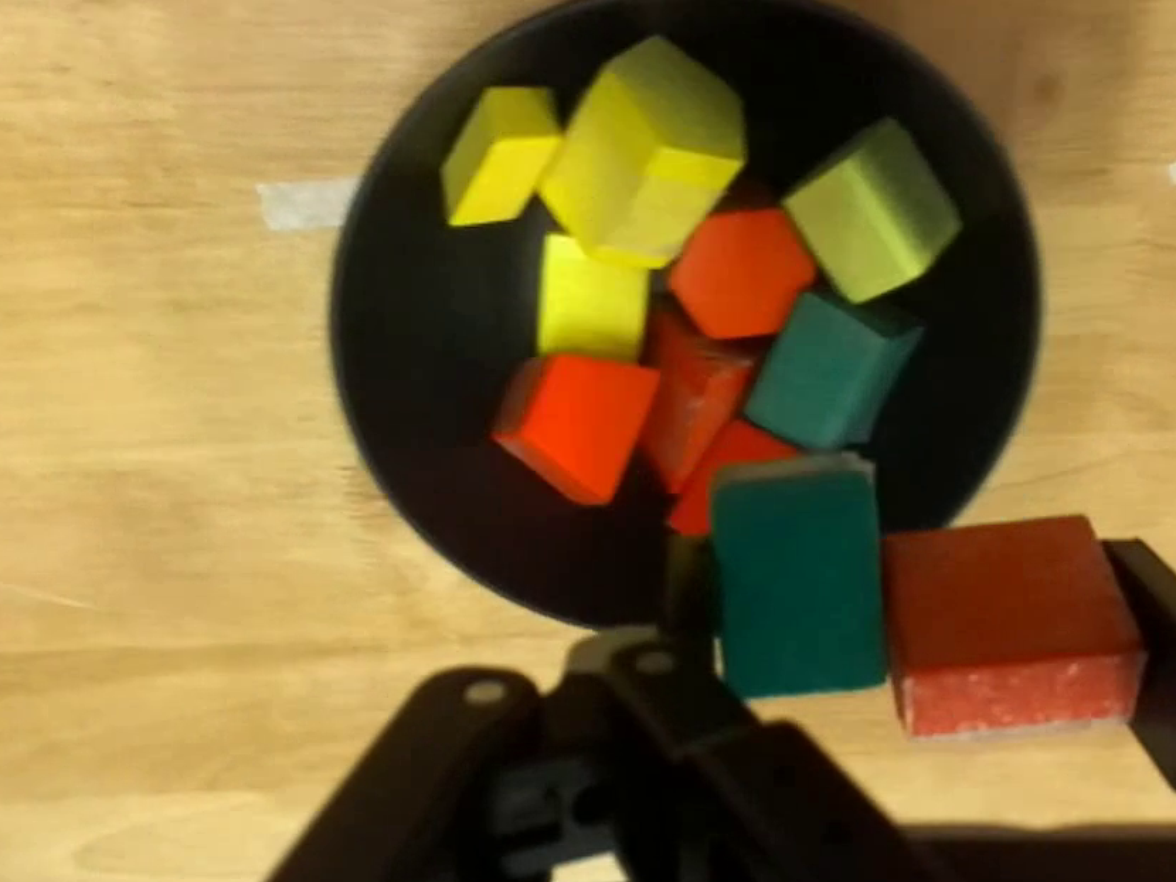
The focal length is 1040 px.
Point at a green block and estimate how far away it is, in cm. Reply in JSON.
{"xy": [794, 516], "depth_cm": 15.6}
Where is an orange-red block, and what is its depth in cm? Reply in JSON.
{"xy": [580, 396], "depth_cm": 27.8}
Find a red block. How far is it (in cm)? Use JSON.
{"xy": [1015, 637], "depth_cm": 14.7}
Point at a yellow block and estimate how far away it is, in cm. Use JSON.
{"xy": [505, 148], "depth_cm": 24.1}
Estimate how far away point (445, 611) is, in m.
0.372
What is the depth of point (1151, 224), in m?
0.311
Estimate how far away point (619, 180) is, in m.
0.248
